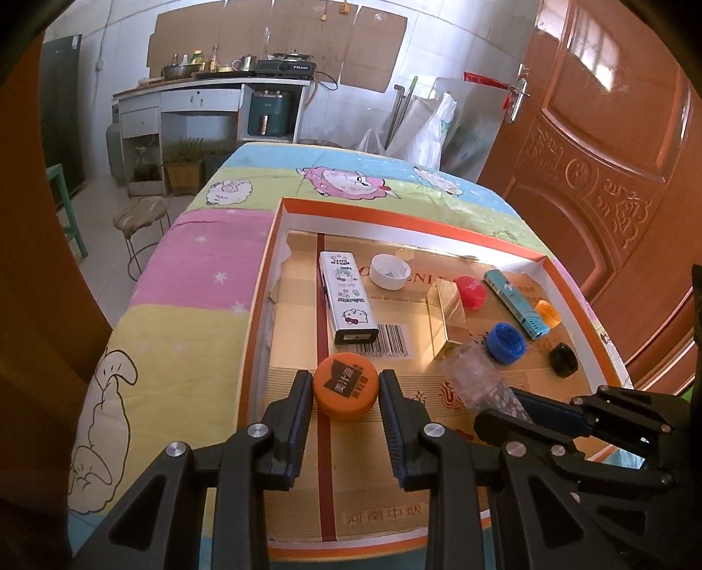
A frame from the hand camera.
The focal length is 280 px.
Operator: Is the surface at [226, 423] nearer the camera than the surface at [272, 184], or is it the reverse? Answer in a sentence.
Robot: Of the two, the surface at [226, 423] and the surface at [272, 184], the one nearest the camera is the surface at [226, 423].
Operator: Of the two, the surface at [310, 174] and the surface at [143, 273], which is closest to the camera? Answer in a sentence.
Robot: Between the surface at [310, 174] and the surface at [143, 273], the one closer to the camera is the surface at [143, 273].
Operator: Which of these is closer to the viewer: the surface at [240, 405] or the surface at [422, 289]? Answer in a sentence.
Robot: The nearer to the camera, of the surface at [240, 405] and the surface at [422, 289], is the surface at [240, 405].
